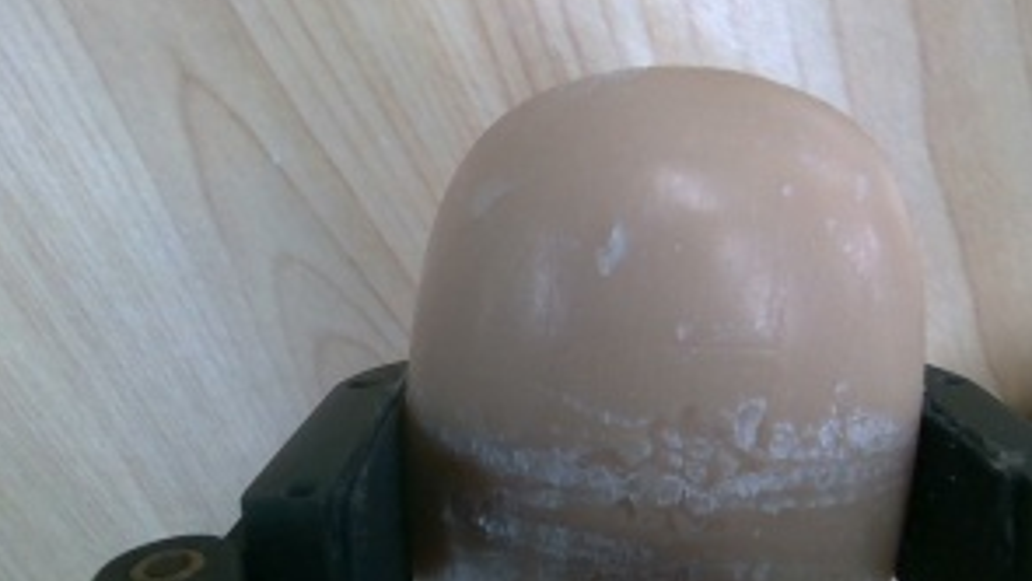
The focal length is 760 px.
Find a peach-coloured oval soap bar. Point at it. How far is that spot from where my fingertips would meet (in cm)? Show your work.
Where the fingertips would meet: pixel (664, 435), depth ≈ 11.2 cm
Peach-coloured oval soap bar: pixel (669, 348), depth ≈ 7.1 cm
Forward = object depth - fingertip depth = 7.1 - 11.2 = -4.1 cm
Right of the fingertips ≈ -0.3 cm
Down from the fingertips ≈ -1.1 cm
Straight-line distance = √(forward² + right² + down²) = √((-4.1)² + (-0.3)² + (-1.1)²) = 4.3 cm
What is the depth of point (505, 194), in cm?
7.3
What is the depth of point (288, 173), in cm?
12.6
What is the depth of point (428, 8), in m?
0.119
